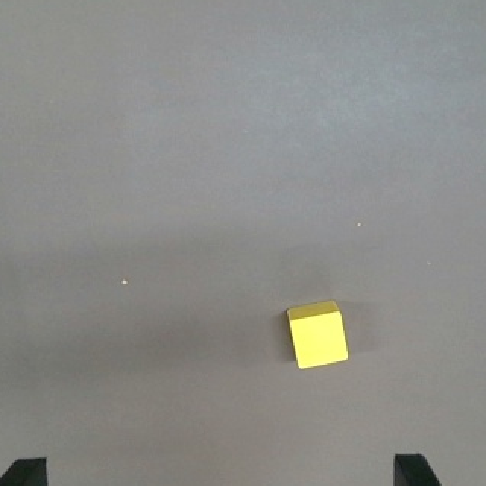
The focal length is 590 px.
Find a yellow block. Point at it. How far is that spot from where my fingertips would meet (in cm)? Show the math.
Where the fingertips would meet: pixel (221, 467), depth ≈ 16.4 cm
Yellow block: pixel (318, 337), depth ≈ 56.5 cm
Forward = object depth - fingertip depth = 56.5 - 16.4 = 40.1 cm
Right of the fingertips ≈ 6.6 cm
Down from the fingertips ≈ 2.2 cm
Distance = √(forward² + right² + down²) = √(40.1² + 6.6² + 2.2²) = 40.7 cm
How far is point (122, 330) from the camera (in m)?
0.618
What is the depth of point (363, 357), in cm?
62.2
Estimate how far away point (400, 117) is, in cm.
57.9
